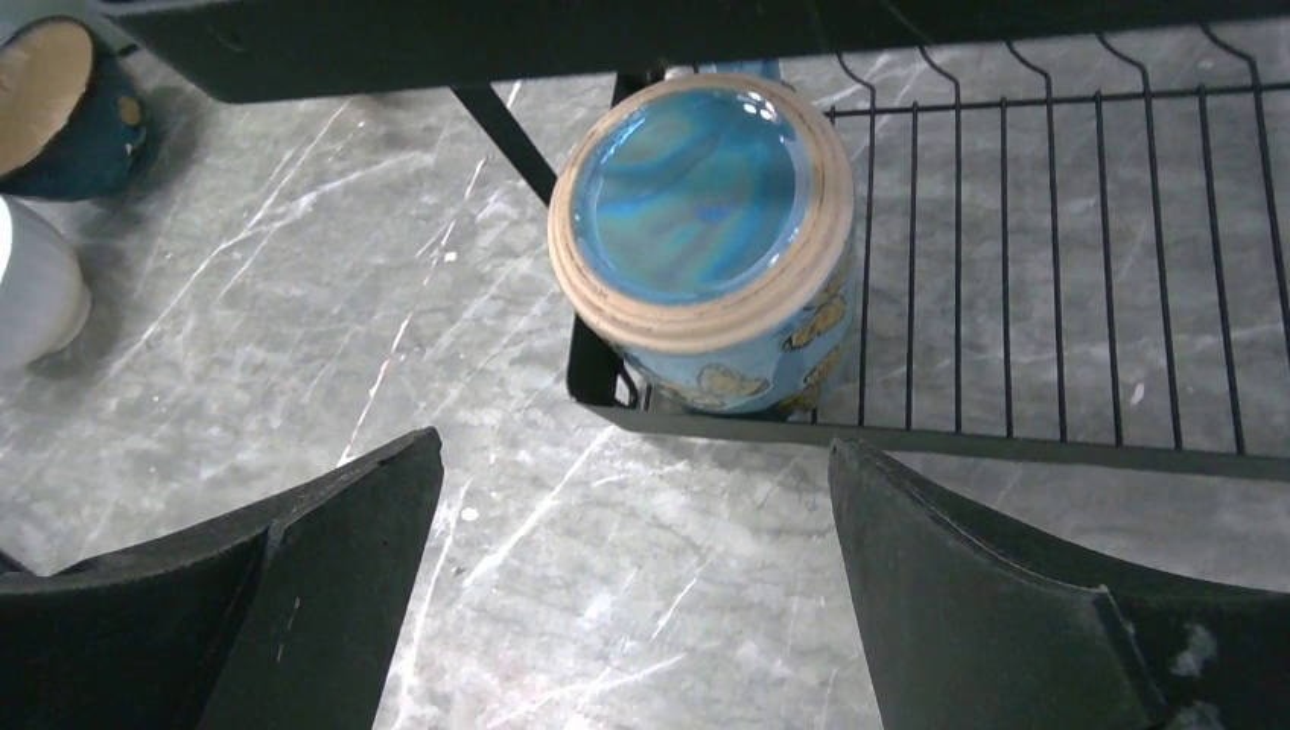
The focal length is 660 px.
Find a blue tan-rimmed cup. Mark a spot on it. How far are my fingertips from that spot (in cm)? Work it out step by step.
Where the fingertips would meet: pixel (631, 445), depth: about 14.9 cm
Blue tan-rimmed cup: pixel (705, 186), depth: about 17.3 cm
Ahead = object depth - fingertip depth = 17.3 - 14.9 = 2.4 cm
Right of the fingertips: about 1.8 cm
Down from the fingertips: about -6.5 cm
Distance = sqrt(ahead^2 + right^2 + down^2) = sqrt(2.4^2 + 1.8^2 + (-6.5)^2) = 7.2 cm
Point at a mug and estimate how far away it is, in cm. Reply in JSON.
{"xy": [41, 285], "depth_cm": 38.8}
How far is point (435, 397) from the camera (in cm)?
34.2
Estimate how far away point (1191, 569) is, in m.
0.23
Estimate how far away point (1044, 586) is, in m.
0.07
